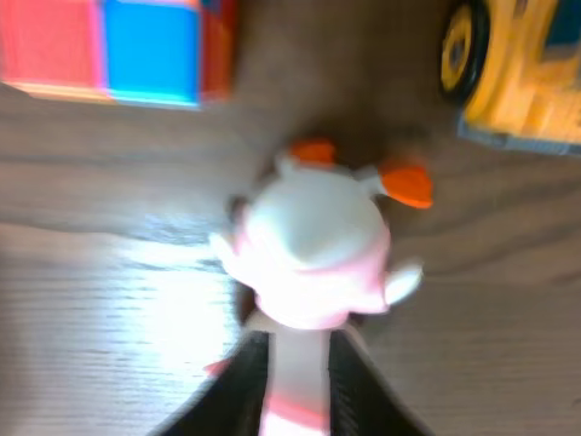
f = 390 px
A string stretched from point 418,332 to point 297,53 would measure 5.3 inches.
A string stretched from point 3,251 to the yellow truck at 554,61 would measure 8.5 inches.
A string stretched from point 127,339 to point 424,145 would measure 6.4 inches.
A string stretched from point 170,199 to point 369,315 would measure 4.1 inches.
In this image, the depth of the yellow truck at 554,61 is roughly 3.7 inches.
